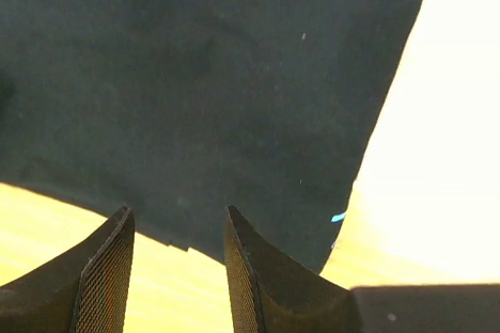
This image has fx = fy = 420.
The side offset from the fingertips to the black cloth at pixel (147, 62) works out to two centimetres to the left.
From the viewpoint of this photo, the black cloth at pixel (147, 62) is twenty-two centimetres away.
